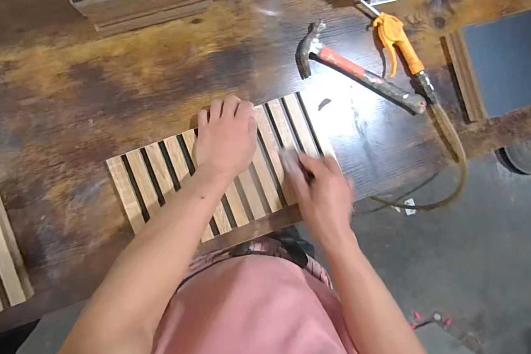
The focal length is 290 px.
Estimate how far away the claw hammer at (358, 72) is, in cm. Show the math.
Edge pixels: (309, 26), (422, 113)
Actual size parallel to the image plane ≈ 27.3 cm
Apparent size = √((422 − 309)² + (113 − 26)²) = 143 px
Depth = focal length × actual size / apparent size = 290 × 27.3 / 143 = 55.4 cm
